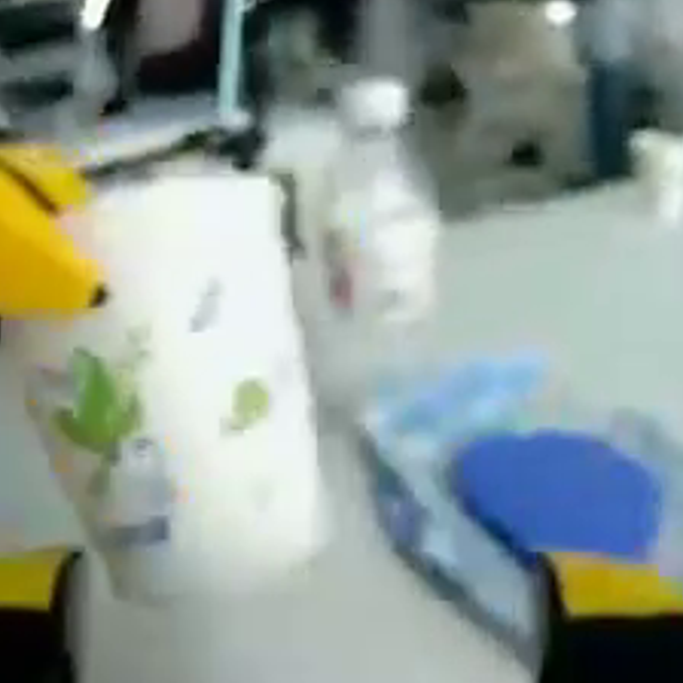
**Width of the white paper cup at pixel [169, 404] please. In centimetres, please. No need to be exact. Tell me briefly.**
Just about 6 cm.

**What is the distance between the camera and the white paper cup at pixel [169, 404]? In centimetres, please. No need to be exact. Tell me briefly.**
Looks like 12 cm.

